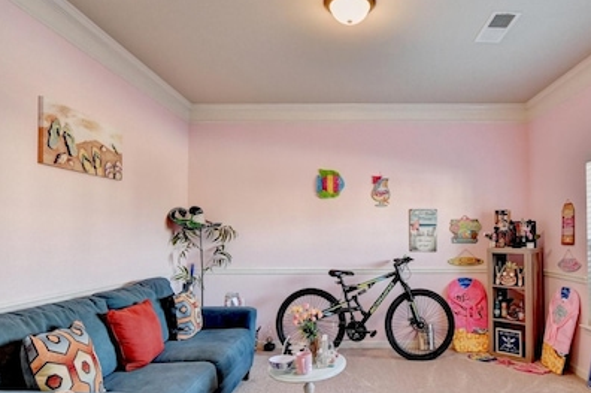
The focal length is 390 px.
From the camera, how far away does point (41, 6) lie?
2623mm

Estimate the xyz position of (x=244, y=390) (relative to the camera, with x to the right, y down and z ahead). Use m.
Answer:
(-0.41, 1.60, 3.14)

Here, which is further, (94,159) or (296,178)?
(296,178)

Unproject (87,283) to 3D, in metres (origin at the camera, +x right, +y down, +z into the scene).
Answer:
(-1.46, 0.63, 2.92)

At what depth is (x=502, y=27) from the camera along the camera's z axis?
105 inches

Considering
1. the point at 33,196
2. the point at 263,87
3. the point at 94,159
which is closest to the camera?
the point at 33,196

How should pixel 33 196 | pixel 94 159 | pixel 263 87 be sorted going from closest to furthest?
1. pixel 33 196
2. pixel 94 159
3. pixel 263 87

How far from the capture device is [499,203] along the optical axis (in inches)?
164

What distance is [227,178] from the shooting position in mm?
4584

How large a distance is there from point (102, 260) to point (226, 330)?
1.10 m

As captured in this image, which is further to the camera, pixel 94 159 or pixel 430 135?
pixel 430 135

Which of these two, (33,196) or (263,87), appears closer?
(33,196)

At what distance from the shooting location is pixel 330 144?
446 centimetres

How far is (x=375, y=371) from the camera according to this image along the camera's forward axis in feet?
11.3

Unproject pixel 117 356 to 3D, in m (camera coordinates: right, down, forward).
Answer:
(-1.13, 1.03, 2.56)

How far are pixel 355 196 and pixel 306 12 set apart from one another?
220cm

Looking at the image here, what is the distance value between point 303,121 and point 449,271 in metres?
2.38

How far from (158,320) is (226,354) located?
0.61 m

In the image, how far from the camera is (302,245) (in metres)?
4.40

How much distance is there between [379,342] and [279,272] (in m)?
1.38

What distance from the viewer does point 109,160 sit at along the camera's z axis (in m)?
3.22

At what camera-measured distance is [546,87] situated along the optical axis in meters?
3.69

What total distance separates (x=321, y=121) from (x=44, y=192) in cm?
277
